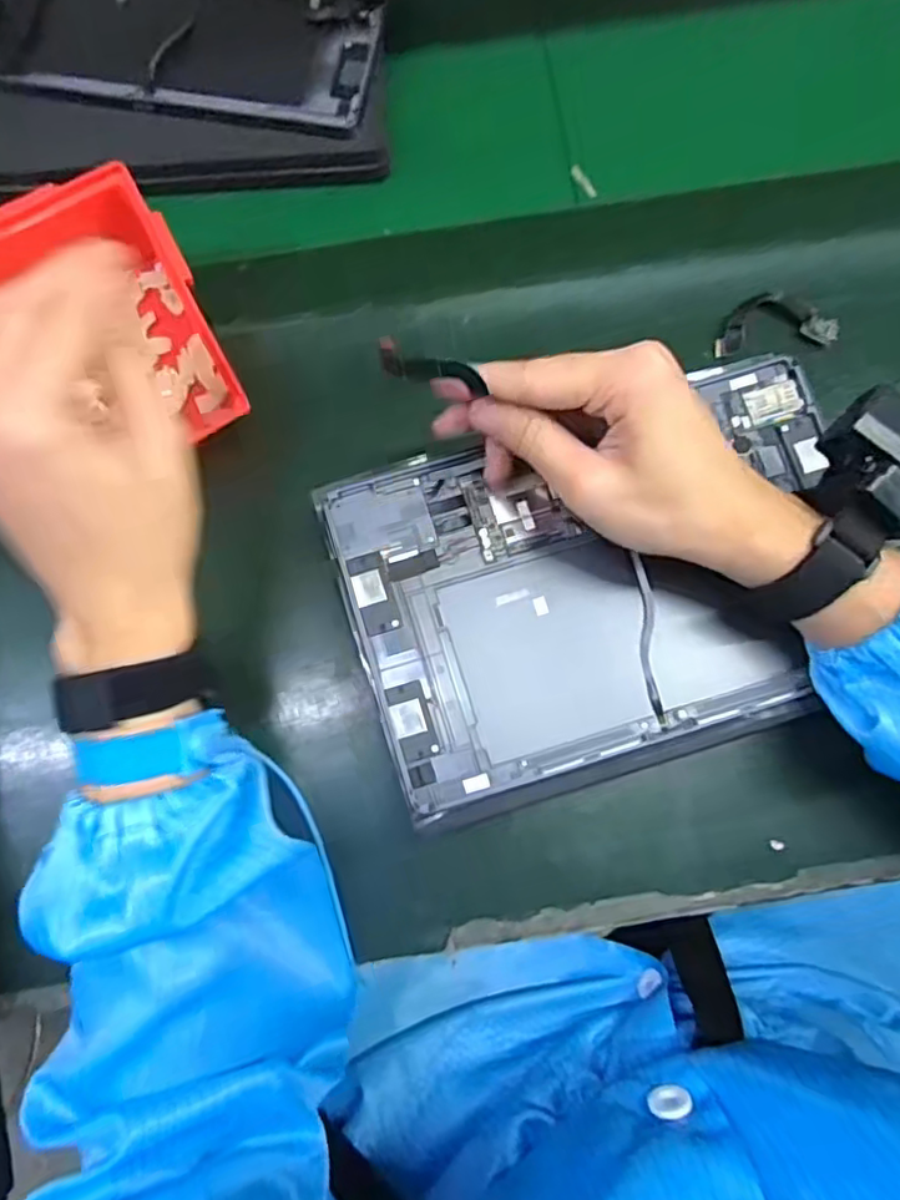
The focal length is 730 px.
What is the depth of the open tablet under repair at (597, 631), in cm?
36.3
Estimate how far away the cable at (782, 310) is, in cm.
40.6
